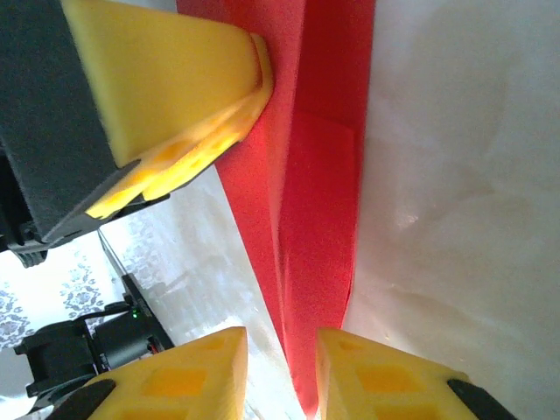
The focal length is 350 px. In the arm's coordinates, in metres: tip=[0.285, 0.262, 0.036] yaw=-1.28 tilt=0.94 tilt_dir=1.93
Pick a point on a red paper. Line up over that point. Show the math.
Red paper: pixel (290, 179)
Spot straight below the gripper: (344, 306)
Error right in the image ~ -0.023 m
Error up in the image ~ 0.035 m
Image right, in the arm's axes = (cos(yaw), sin(yaw)) = (cos(-1.28), sin(-1.28)) = (0.287, -0.958)
Image up, in the arm's axes = (-sin(yaw), cos(yaw)) = (0.958, 0.287)
Move = error right * image right + error up * image up = -0.023 * (0.287, -0.958) + 0.035 * (0.958, 0.287) = (0.027, 0.032) m
New position = tip + move = (0.285, 0.262) + (0.027, 0.032) = (0.312, 0.294) m
Length of the move = sqrt(0.027**2 + 0.032**2) = 0.042 m
Lined up before the move (within 0.02 m)? 0.042 >= 0.02, so no
